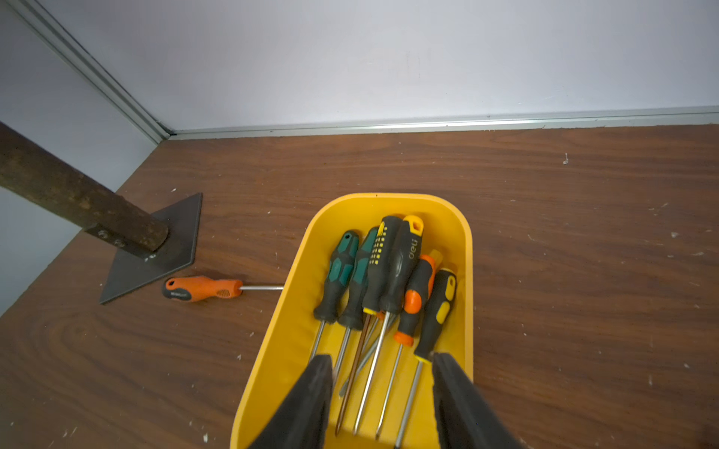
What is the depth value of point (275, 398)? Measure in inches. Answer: approximately 8.5 in
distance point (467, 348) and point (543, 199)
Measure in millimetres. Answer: approximately 216 mm
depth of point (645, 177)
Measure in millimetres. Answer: approximately 291 mm
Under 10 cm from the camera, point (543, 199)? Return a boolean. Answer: false
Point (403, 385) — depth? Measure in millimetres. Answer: approximately 230 mm
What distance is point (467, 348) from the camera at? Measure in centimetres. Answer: approximately 18.1 cm
